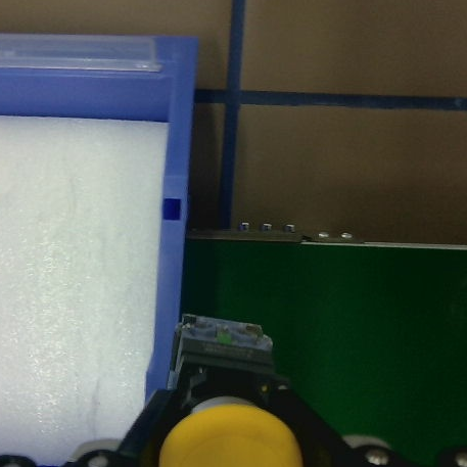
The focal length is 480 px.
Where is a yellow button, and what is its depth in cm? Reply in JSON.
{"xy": [233, 446], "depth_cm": 11.8}
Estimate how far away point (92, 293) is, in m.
0.352
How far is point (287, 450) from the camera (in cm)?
11.9
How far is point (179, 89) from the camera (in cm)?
27.4
